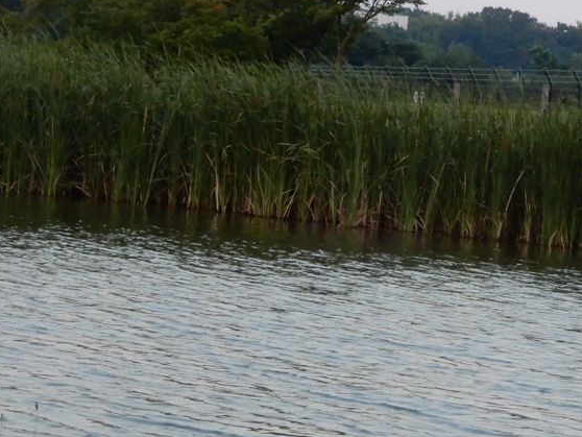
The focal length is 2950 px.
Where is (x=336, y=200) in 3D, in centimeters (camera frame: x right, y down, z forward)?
(83, -33, 5409)

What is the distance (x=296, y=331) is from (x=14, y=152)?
22.6 meters

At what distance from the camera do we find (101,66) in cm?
5716

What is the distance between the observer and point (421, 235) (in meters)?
53.8

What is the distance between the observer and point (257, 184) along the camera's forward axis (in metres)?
54.7

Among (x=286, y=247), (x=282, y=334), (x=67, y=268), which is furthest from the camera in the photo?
(x=286, y=247)

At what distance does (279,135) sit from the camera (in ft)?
178

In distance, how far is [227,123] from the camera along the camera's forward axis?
179ft

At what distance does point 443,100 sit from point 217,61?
16.0ft

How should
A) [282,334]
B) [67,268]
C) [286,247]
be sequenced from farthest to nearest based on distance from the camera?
[286,247] → [67,268] → [282,334]

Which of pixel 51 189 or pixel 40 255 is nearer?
pixel 40 255

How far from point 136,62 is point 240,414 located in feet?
112

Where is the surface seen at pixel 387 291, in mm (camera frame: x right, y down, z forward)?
(1322, 1000, 40393)

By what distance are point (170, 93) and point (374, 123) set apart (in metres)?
4.40

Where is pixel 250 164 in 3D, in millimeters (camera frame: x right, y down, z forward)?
(-747, -1010, 55018)

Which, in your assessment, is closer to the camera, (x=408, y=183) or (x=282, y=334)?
(x=282, y=334)

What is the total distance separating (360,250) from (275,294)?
35.3 feet

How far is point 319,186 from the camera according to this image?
5423cm

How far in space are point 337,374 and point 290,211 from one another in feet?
87.1

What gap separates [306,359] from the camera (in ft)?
98.0

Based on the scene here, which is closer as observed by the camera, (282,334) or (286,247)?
(282,334)

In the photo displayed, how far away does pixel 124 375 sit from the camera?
2660 centimetres

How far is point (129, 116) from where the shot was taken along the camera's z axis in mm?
54687
